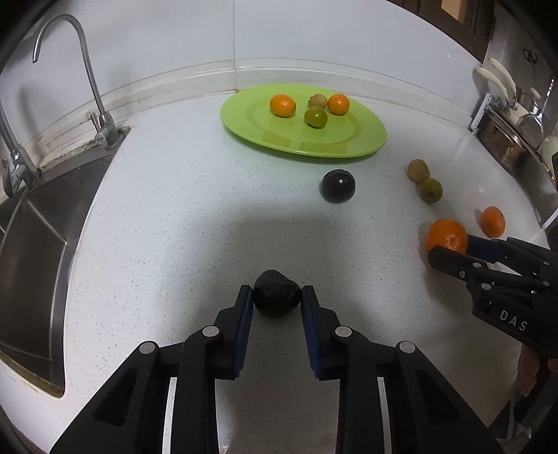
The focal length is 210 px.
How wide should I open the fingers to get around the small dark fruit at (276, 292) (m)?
0.026 m.

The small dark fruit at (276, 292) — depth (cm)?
11.0 cm.

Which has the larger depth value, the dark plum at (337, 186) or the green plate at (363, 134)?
The green plate.

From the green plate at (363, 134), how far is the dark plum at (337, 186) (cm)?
12.6 cm.

